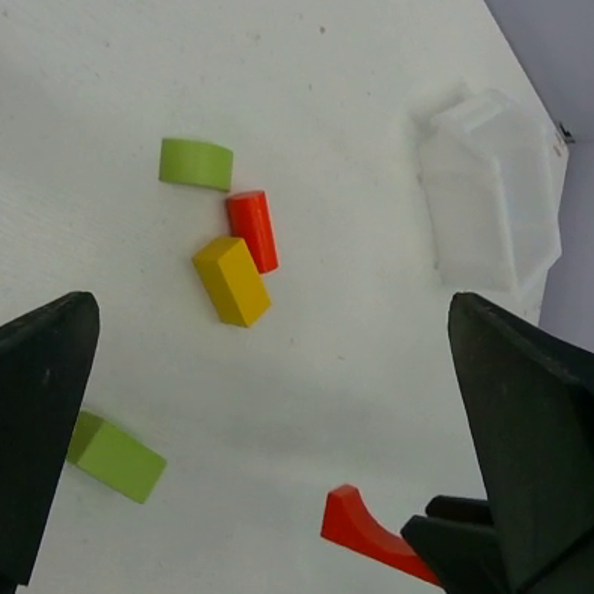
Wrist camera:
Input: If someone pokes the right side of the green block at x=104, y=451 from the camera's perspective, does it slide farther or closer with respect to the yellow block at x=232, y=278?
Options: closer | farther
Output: farther
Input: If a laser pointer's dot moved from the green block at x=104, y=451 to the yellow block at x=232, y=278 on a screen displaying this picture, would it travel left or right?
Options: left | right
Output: right
